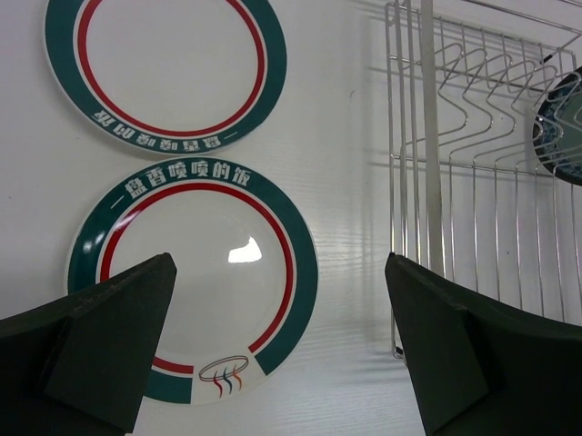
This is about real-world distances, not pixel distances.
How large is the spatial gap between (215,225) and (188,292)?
6.1cm

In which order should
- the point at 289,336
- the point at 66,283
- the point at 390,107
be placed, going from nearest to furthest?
the point at 66,283 → the point at 289,336 → the point at 390,107

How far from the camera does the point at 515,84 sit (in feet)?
1.448

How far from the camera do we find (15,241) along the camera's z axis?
26.5 centimetres

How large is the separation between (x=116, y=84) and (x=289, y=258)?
0.210 m

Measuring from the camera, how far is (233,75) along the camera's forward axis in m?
0.331

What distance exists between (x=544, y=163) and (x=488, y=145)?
7.7cm

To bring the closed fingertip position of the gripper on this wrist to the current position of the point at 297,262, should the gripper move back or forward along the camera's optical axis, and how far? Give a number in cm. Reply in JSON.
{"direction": "forward", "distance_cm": 17.2}

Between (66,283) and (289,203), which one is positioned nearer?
(66,283)

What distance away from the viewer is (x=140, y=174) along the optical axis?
285mm

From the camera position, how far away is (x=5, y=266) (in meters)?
0.261

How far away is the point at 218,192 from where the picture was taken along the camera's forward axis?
0.313m

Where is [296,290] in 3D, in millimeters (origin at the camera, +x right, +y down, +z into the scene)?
(1, 64, 318)

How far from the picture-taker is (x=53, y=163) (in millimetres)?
279

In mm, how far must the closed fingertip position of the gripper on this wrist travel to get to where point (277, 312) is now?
177

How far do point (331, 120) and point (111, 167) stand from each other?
20.8 cm

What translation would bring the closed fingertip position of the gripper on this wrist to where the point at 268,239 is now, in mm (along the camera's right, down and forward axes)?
(-16, 1, 173)

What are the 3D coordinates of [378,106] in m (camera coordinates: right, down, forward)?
(0.090, -0.119, 0.379)

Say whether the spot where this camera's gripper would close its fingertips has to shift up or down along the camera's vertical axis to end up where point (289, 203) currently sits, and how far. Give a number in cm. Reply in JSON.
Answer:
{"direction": "up", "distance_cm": 3.1}

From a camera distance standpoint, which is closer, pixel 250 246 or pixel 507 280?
pixel 250 246

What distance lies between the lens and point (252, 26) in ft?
1.116

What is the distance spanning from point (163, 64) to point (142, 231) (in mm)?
148

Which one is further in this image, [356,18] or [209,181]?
[356,18]

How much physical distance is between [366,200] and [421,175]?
74mm

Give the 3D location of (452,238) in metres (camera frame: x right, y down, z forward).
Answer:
(0.171, 0.022, 0.383)

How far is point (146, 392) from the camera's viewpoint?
266 mm

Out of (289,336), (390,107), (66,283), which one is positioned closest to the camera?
(66,283)
